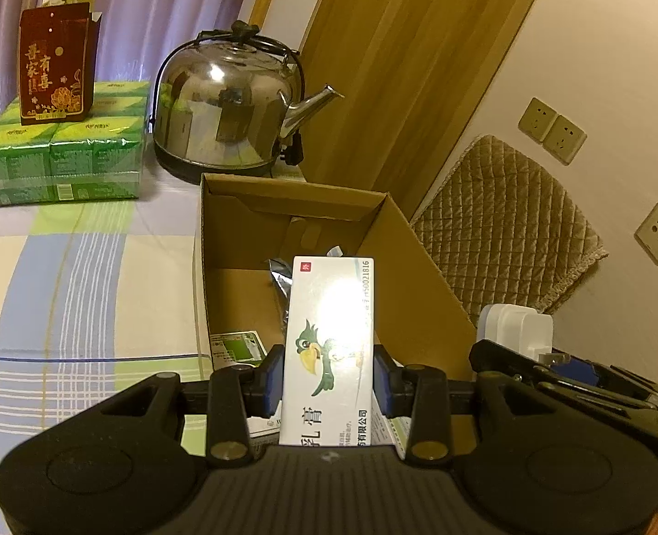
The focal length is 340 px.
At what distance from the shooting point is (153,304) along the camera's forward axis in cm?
33.3

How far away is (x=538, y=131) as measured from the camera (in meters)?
0.644

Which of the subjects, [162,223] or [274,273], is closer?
[274,273]

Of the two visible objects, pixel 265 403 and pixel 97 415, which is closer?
pixel 97 415

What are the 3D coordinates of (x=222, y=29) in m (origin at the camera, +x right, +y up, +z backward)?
(-0.417, 0.933, -1.068)

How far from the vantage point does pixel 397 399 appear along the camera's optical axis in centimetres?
10.2

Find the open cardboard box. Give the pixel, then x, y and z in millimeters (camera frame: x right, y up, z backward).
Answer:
(409, 270), at (85, -3, -357)

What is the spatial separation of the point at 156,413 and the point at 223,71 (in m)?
0.488

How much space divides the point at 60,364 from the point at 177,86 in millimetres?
396

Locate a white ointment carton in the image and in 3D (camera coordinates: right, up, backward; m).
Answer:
(329,344), at (0.000, -0.033, -0.144)

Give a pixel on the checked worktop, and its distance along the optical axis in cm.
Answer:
(60,289), 29.3 cm

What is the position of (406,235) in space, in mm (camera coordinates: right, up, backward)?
(83, 34, -363)

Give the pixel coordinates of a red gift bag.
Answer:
(55,82)

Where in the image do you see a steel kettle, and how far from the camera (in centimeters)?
(226,110), 45.2 centimeters

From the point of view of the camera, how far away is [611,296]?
20.60 inches

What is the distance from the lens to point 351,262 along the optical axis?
161 mm

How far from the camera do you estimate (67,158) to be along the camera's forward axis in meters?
0.327

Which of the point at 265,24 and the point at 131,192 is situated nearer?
the point at 131,192

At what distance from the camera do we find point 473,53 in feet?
2.146

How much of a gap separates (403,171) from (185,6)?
1.041 m

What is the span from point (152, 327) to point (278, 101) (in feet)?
1.189

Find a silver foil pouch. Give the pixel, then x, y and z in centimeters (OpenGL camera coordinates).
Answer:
(278,275), at (-5.2, -0.8, -35.4)

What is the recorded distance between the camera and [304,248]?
1.350ft
